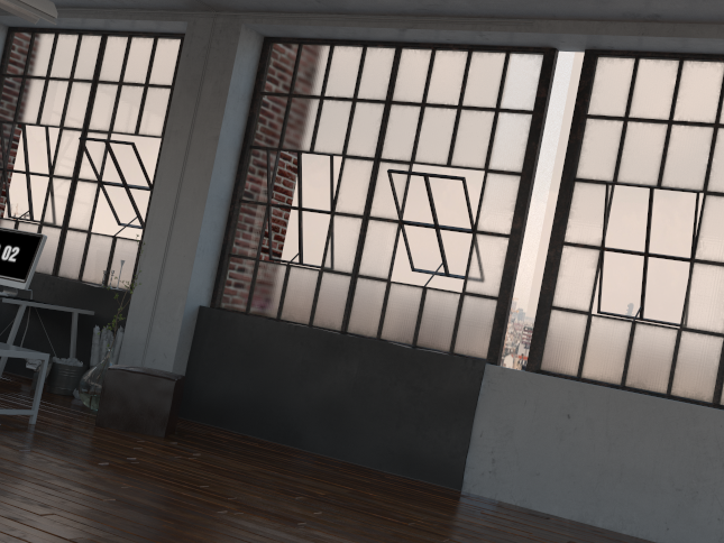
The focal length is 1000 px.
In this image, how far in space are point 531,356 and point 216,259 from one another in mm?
2828

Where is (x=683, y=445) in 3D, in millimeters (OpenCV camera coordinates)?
(1996, 1086, 6031)

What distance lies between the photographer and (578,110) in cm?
683

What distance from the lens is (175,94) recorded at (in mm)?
8320

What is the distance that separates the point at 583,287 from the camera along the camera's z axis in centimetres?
666

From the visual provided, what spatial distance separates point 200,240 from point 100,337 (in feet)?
4.38

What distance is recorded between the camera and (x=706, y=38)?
616 centimetres

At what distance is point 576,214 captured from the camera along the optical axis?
22.2ft

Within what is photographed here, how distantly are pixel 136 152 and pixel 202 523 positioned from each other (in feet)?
15.7

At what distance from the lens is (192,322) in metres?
8.05

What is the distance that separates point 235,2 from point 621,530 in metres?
4.86

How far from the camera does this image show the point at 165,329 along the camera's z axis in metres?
8.01

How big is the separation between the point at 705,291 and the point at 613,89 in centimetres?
155

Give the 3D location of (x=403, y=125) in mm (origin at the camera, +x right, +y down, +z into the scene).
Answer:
(317, -1108, 7565)

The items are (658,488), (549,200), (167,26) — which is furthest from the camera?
(549,200)

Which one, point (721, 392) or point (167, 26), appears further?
point (167, 26)

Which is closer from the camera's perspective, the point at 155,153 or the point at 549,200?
the point at 549,200

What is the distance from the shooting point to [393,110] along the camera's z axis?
7628 millimetres

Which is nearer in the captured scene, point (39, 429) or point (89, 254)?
point (39, 429)

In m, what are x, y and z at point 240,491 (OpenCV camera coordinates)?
(-0.64, 1.17, 5.30)

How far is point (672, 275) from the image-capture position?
252 inches

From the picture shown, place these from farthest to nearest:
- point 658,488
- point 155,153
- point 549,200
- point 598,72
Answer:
1. point 155,153
2. point 549,200
3. point 598,72
4. point 658,488

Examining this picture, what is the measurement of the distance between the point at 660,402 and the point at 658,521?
29.1 inches
